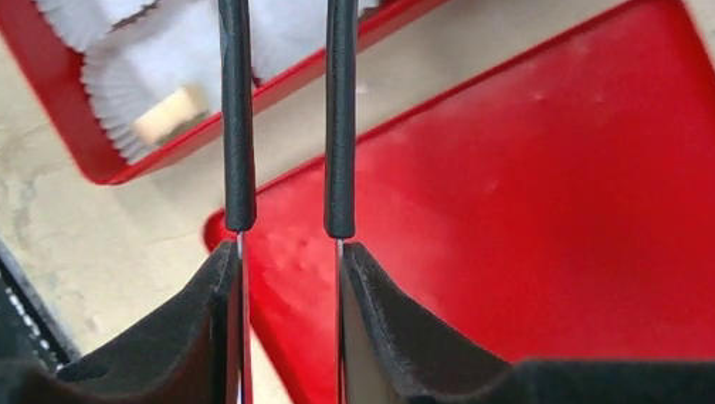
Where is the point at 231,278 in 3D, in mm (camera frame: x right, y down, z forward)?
(-24, 14, 115)

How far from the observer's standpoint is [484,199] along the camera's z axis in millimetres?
304

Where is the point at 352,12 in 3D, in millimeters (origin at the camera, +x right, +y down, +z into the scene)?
(-1, -38, 124)

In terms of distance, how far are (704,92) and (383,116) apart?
141 millimetres

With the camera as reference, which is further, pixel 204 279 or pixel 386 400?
pixel 204 279

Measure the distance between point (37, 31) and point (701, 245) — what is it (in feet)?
1.078

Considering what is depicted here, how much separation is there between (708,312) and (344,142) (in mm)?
250

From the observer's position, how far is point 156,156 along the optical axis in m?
0.261

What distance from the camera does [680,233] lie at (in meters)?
0.297

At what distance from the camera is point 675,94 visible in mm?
285

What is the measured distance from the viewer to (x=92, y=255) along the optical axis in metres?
0.339

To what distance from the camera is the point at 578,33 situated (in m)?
0.284

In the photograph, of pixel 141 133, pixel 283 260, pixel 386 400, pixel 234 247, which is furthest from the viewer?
pixel 283 260

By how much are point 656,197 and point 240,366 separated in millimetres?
237

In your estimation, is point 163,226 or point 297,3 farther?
point 163,226

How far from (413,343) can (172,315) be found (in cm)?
3.8

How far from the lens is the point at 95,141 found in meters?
0.285

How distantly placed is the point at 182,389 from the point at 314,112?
250mm

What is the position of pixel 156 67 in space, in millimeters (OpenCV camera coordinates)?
(-103, -69, 306)

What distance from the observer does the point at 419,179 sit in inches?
12.04

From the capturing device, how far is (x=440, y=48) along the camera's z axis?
29.3 cm

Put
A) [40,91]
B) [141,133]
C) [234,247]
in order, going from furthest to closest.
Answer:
[141,133]
[40,91]
[234,247]
